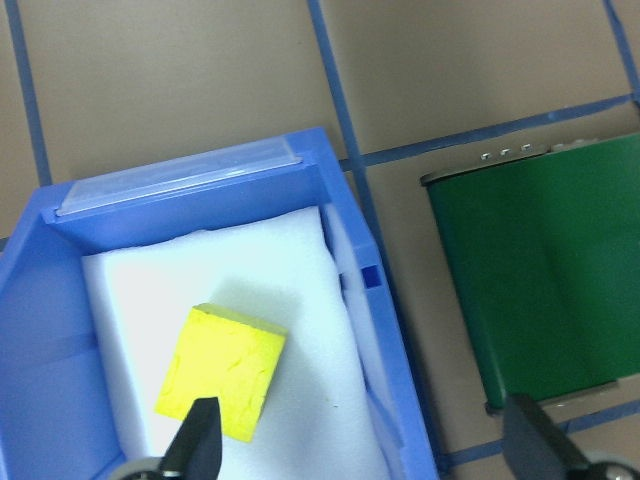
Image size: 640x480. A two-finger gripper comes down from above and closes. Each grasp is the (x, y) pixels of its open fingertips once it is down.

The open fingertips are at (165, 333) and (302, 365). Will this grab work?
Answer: Yes

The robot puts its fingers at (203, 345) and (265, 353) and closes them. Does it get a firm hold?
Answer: No

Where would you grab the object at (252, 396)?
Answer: [[167, 346], [288, 385]]

